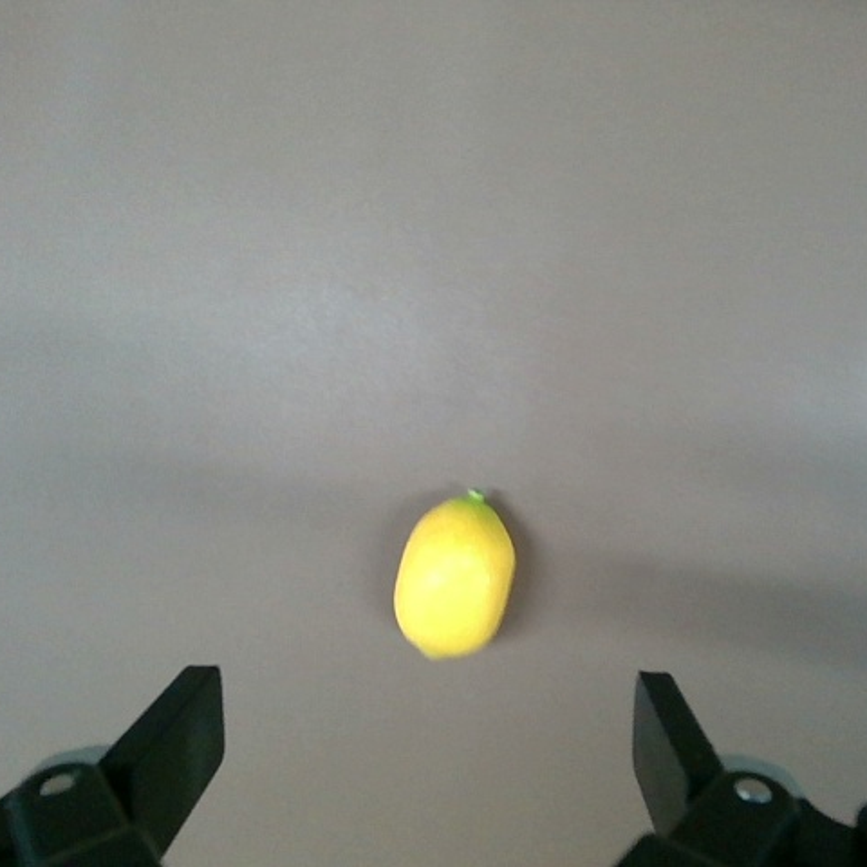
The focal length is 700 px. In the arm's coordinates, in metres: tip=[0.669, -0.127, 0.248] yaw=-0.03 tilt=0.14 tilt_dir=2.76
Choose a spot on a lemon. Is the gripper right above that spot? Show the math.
Lemon: pixel (457, 564)
Spot straight below the gripper: (506, 545)
Gap right in the picture ≈ -0.023 m
Gap up in the picture ≈ -0.007 m
Picture right, in the arm's axes = (cos(yaw), sin(yaw)) = (cos(-0.03), sin(-0.03)) = (1.000, -0.030)
Picture up, in the arm's axes = (-sin(yaw), cos(yaw)) = (0.030, 1.000)
Move = gap right · picture right + gap up · picture up = -0.023 · (1.000, -0.030) + (-0.007) · (0.030, 1.000) = (-0.023, -0.006) m
New position = tip + move = (0.669, -0.127) + (-0.023, -0.006) = (0.646, -0.133) m
Length of the move = √((-0.023)² + (-0.006)²) = 0.024 m
Lined up (within 0.02 m)? 0.024 ≥ 0.02, so no
